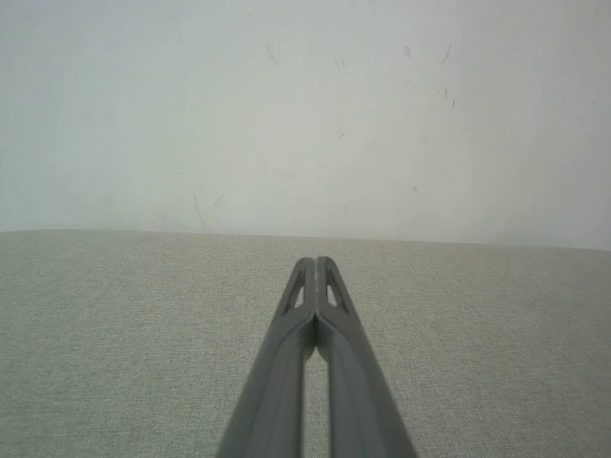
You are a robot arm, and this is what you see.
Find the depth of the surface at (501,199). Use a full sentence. The surface at (501,199) has a depth from the camera of 578 mm.
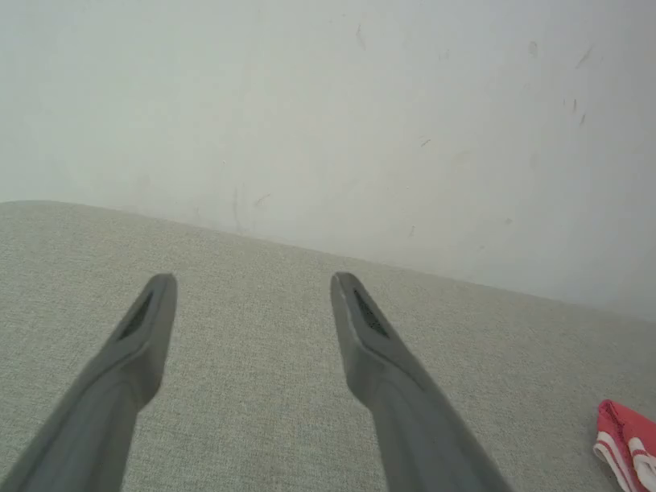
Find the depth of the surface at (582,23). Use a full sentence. The surface at (582,23) has a depth from the camera of 478 mm.
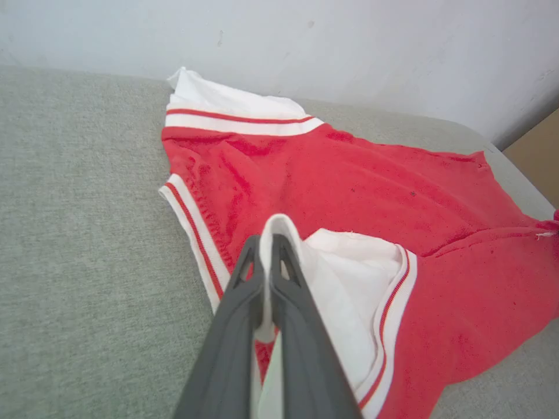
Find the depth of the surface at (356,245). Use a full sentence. The surface at (356,245) has a depth from the camera of 208 mm.
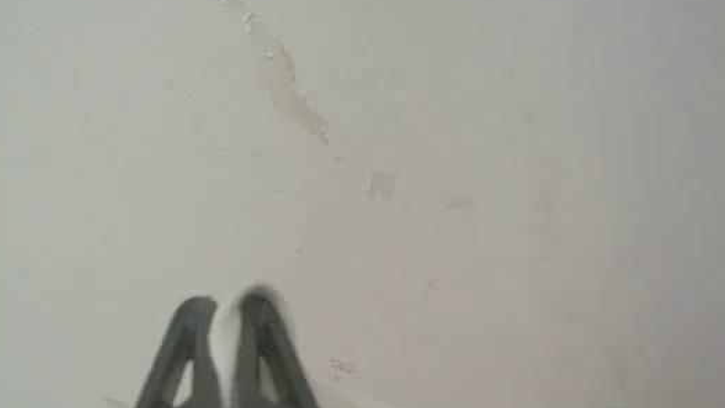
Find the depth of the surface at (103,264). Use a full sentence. The surface at (103,264) has a depth from the camera of 323 mm.
